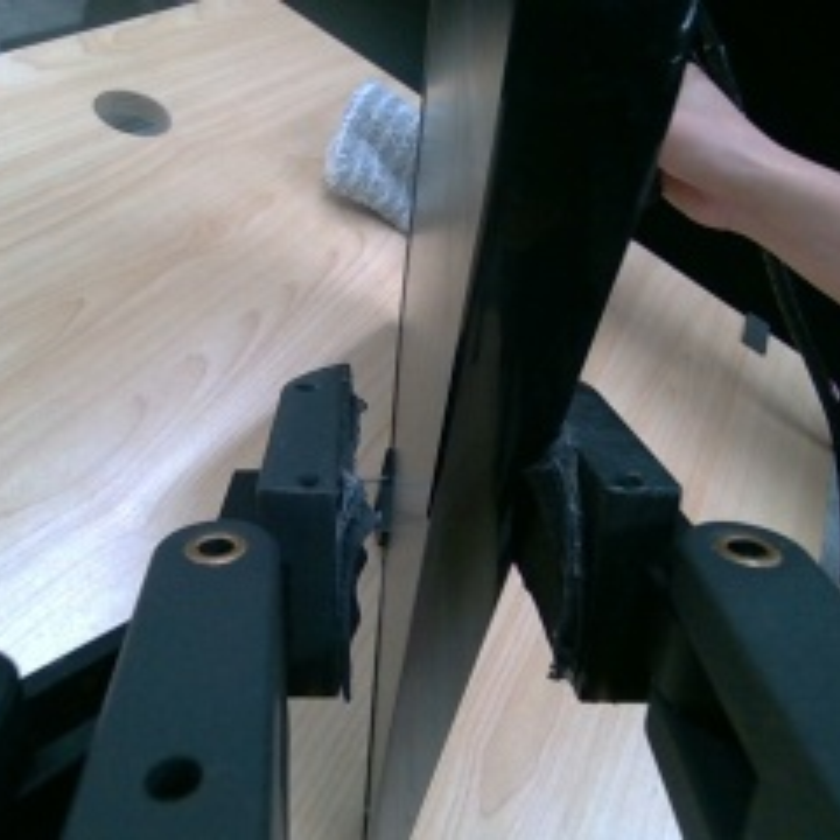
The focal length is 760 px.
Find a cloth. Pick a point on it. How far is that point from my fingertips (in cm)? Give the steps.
Where the fingertips would meet: pixel (425, 464), depth ~ 11.2 cm
Cloth: pixel (376, 145), depth ~ 49.4 cm
Forward = object depth - fingertip depth = 49.4 - 11.2 = 38.2 cm
Right of the fingertips ~ 0.4 cm
Down from the fingertips ~ -18.5 cm
Total distance = sqrt(forward**2 + right**2 + down**2) = sqrt(38.2**2 + 0.4**2 + (-18.5)**2) = 42.4 cm
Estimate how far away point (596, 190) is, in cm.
6.8
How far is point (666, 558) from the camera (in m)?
0.08
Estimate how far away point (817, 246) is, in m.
0.44
